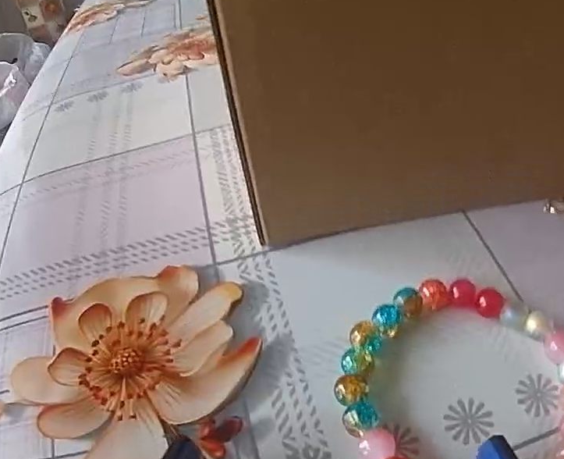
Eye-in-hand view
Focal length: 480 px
- Is the point at (549,338) further away from the camera than the bench at (115,208)? Return JSON.
- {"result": false}
- Check which of the point at (189,129) and the point at (259,179) is farther from the camera. Return JSON.
- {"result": "point at (189,129)"}
- What depth does the camera see the point at (402,33) at, in meters? Roughly is fine. Return JSON.
- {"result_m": 0.13}
- Distance from camera to the point at (119,389): does it exceed 0.29 m? Return JSON.
- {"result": false}
